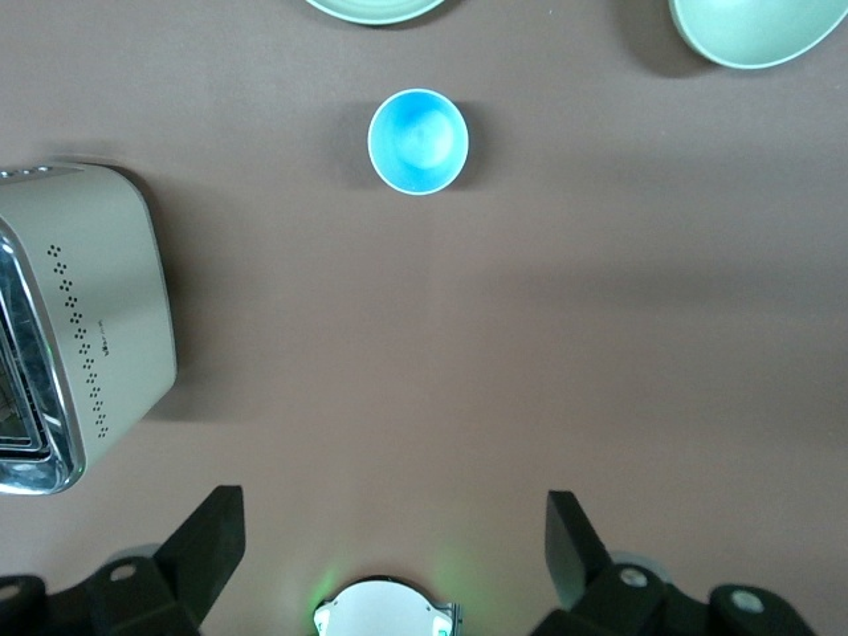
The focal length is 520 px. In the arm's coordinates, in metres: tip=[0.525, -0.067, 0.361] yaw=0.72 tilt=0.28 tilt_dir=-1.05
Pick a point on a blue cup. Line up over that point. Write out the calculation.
Blue cup: at (418, 139)
Spot straight below the gripper: (436, 255)
Offset right in the picture ≈ -0.014 m
Offset up in the picture ≈ 0.108 m
Picture right, in the arm's axes = (cos(yaw), sin(yaw)) = (cos(0.72), sin(0.72)) = (0.752, 0.659)
Picture up, in the arm's axes = (-sin(yaw), cos(yaw)) = (-0.659, 0.752)
Move = offset right × picture right + offset up × picture up = -0.014 × (0.752, 0.659) + 0.108 × (-0.659, 0.752) = (-0.082, 0.072) m
Goal = tip + move = (0.525, -0.067) + (-0.082, 0.072) = (0.443, 0.005) m
Distance to move = √((-0.082)² + 0.072²) = 0.109 m
Already lined up (within 0.02 m)? 0.109 ≥ 0.02, so no
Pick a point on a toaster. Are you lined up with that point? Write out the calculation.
Toaster: at (80, 331)
Spot straight below the gripper: (436, 255)
Offset right in the picture ≈ -0.273 m
Offset up in the picture ≈ -0.024 m
Picture right, in the arm's axes = (cos(yaw), sin(yaw)) = (cos(0.72), sin(0.72)) = (0.752, 0.659)
Picture up, in the arm's axes = (-sin(yaw), cos(yaw)) = (-0.659, 0.752)
Move = offset right × picture right + offset up × picture up = -0.273 × (0.752, 0.659) + (-0.024) × (-0.659, 0.752) = (-0.189, -0.198) m
Goal = tip + move = (0.525, -0.067) + (-0.189, -0.198) = (0.336, -0.265) m
Distance to move = √((-0.189)² + (-0.198)²) = 0.274 m
Lined up (within 0.02 m)? 0.274 ≥ 0.02, so no
